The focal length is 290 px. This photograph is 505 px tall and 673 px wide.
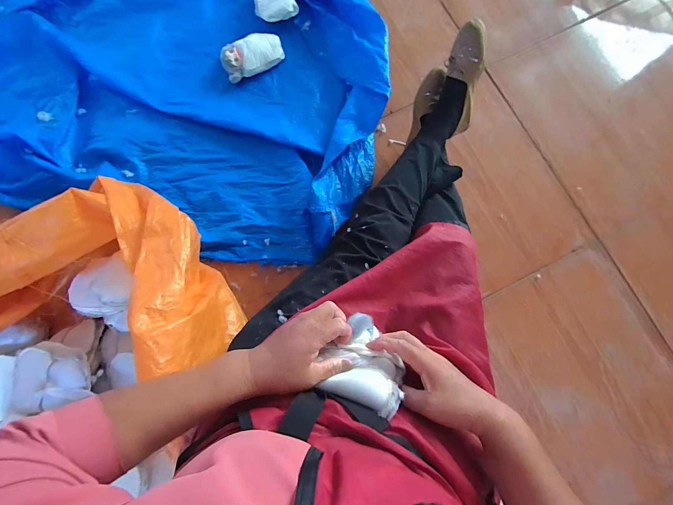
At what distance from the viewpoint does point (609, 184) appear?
816 millimetres

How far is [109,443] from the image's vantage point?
0.255 meters

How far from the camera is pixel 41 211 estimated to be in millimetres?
566

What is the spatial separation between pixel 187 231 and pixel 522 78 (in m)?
1.009

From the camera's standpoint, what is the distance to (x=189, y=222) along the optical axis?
0.588 metres

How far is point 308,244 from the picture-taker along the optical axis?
0.797 metres

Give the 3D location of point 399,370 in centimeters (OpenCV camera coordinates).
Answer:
(8.3, 15.7, 38.5)

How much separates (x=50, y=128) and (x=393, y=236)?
105.9 centimetres

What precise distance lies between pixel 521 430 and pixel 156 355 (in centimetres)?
49.2

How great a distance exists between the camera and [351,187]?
773 mm

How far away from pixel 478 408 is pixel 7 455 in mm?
425

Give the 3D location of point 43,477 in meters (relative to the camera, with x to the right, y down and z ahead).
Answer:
(-0.227, 0.174, 0.223)

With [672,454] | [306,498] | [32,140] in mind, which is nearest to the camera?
[306,498]

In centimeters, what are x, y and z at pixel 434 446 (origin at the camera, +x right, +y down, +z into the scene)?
(10.5, 20.8, 31.0)

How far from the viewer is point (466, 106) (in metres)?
0.678

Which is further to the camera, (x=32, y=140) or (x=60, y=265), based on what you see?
(x=32, y=140)

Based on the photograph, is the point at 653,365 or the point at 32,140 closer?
the point at 653,365

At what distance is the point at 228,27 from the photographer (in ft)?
2.976

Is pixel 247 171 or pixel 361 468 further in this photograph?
pixel 247 171

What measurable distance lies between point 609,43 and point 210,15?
123.6 centimetres

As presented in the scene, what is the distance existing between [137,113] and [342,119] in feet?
2.039

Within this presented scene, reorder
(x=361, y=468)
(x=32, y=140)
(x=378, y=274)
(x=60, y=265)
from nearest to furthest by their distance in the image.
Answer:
(x=361, y=468)
(x=378, y=274)
(x=60, y=265)
(x=32, y=140)

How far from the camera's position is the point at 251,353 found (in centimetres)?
33.8
